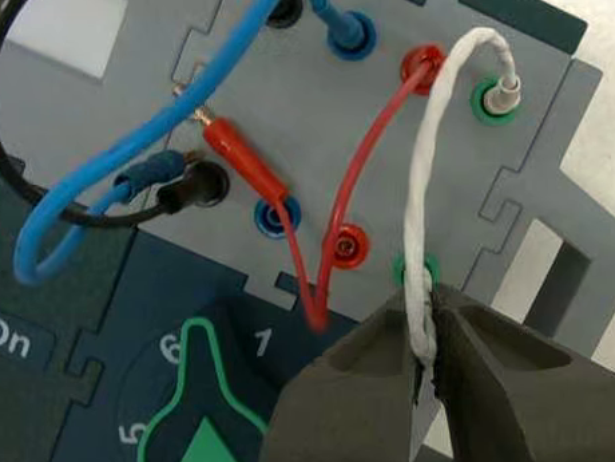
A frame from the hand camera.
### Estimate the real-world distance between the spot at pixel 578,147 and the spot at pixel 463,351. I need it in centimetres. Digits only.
17.5

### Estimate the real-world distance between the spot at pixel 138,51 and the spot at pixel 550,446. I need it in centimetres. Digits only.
15.2

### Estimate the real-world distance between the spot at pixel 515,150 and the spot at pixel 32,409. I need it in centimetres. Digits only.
17.4

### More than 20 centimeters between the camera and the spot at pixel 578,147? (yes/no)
yes

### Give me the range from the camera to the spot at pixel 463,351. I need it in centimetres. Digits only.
10.0

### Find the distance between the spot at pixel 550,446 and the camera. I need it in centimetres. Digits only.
6.8

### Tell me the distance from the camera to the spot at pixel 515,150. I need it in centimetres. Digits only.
16.0

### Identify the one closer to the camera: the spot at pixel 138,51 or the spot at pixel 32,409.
spot at pixel 138,51

